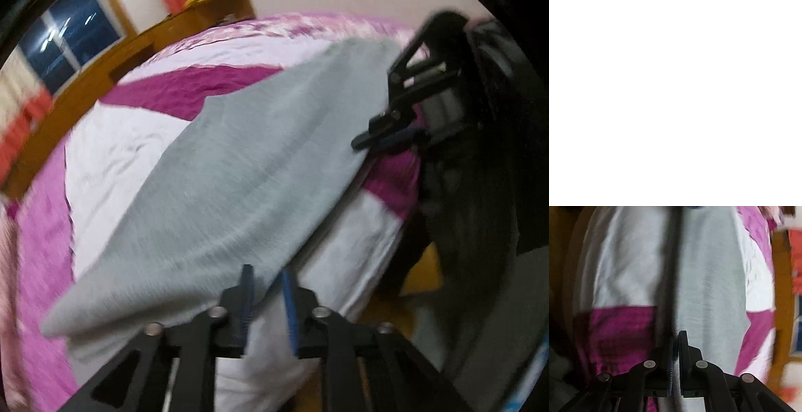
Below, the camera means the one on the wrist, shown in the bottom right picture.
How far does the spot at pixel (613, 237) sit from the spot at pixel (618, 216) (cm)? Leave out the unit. 2.0
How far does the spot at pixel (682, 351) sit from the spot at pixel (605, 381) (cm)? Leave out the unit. 5.3
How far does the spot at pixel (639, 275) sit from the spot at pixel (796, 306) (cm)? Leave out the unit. 305.6
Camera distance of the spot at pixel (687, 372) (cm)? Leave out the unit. 7.9
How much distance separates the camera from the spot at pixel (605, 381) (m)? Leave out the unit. 0.066
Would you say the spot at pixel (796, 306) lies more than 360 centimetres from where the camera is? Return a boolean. False
